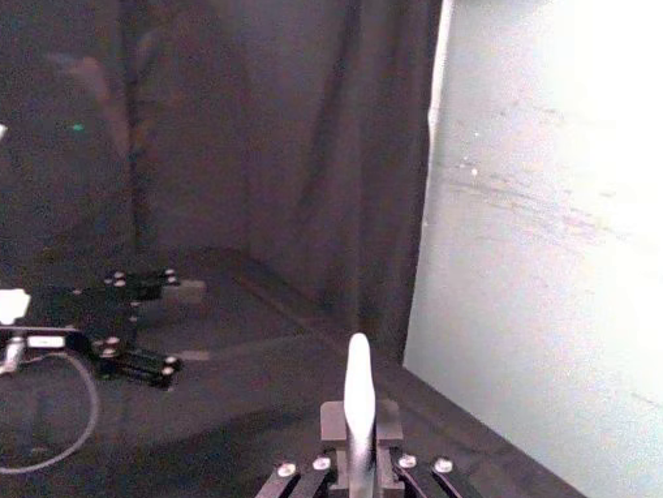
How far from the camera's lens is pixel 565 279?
73.8 centimetres

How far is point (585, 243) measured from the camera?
0.71m

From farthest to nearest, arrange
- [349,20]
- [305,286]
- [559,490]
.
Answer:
[305,286] → [349,20] → [559,490]

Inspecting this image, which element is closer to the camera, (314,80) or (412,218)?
(314,80)

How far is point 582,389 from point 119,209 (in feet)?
2.46

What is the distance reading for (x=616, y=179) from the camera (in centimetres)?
66.4

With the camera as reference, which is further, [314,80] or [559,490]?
[314,80]

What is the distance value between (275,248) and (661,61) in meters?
0.64

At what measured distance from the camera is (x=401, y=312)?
95.9cm

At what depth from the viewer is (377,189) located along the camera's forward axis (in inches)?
35.94

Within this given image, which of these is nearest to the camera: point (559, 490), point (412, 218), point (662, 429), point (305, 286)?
point (559, 490)

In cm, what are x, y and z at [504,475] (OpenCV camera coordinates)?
(14.3, 18.6, 43.1)

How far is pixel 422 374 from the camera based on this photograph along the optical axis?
39.33 inches

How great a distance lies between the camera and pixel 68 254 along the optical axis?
0.80 meters

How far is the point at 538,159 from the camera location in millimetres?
750

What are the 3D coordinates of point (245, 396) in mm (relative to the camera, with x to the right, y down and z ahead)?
(-83, 143, 502)

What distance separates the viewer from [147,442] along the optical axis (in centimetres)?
42.9

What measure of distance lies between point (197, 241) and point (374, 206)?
319 millimetres

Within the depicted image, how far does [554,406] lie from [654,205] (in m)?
0.33

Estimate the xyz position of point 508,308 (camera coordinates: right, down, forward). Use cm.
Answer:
(28.1, 9.4, 82.4)

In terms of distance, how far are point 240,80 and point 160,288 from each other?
49.7 cm

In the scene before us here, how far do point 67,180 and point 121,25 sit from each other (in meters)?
0.24

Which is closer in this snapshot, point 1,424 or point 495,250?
point 1,424
